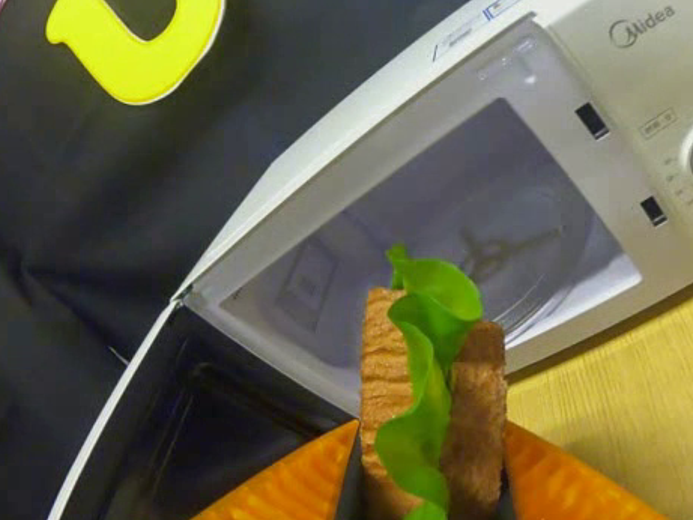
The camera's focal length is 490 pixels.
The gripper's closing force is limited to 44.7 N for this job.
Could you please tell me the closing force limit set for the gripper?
44.7 N
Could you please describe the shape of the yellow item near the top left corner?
The part in view is curved like a hook or the letter U.
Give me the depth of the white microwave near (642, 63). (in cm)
About 16.7 cm.
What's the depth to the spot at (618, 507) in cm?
About 8.1 cm.
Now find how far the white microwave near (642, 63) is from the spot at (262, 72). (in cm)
About 52.9 cm.
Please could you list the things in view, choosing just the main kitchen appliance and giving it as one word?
Microwave
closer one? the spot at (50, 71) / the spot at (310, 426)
The spot at (310, 426).
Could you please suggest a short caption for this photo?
Gripper holding a toy sandwich by a microwave
